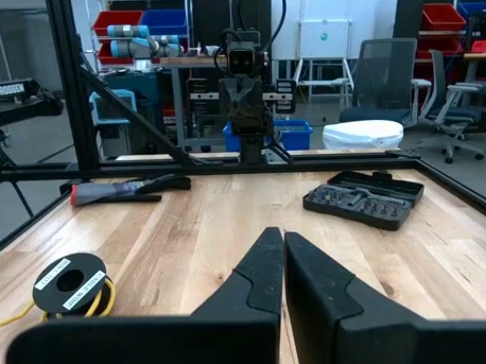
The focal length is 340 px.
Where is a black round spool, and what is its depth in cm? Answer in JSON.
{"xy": [83, 263], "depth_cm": 35.0}
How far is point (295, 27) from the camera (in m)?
4.712
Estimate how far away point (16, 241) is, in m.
0.501
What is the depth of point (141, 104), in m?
2.467
